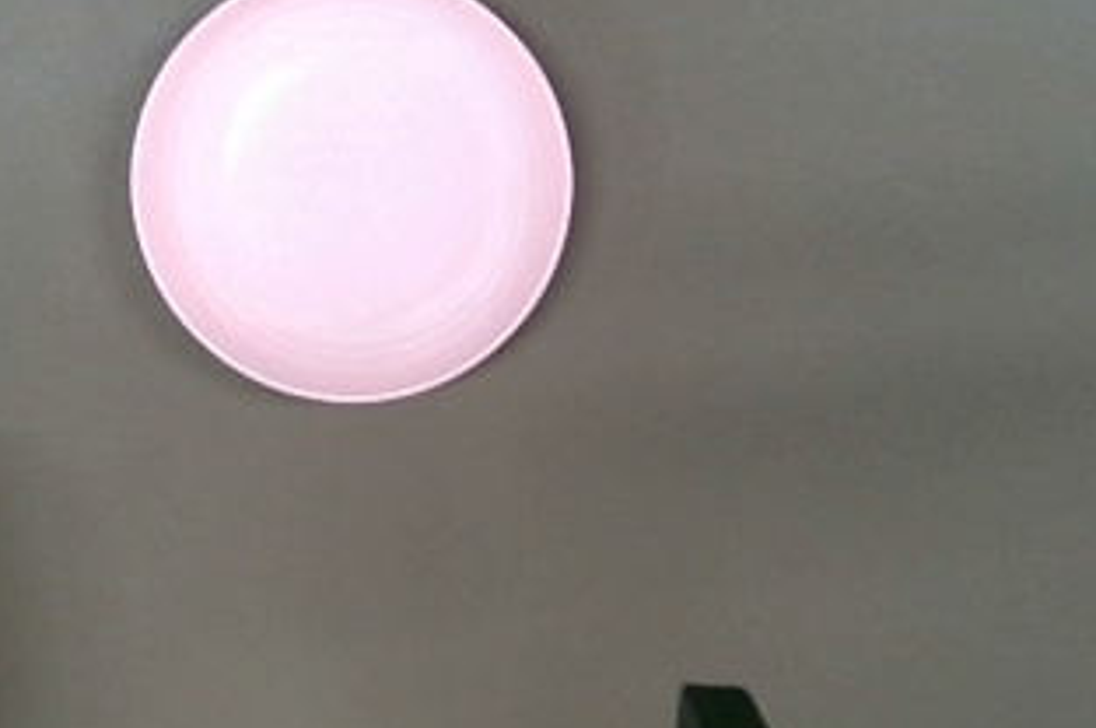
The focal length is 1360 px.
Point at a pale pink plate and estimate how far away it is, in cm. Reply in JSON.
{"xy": [351, 180], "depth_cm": 63.6}
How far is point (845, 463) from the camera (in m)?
0.64
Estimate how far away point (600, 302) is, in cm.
63.8
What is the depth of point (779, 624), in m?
0.65
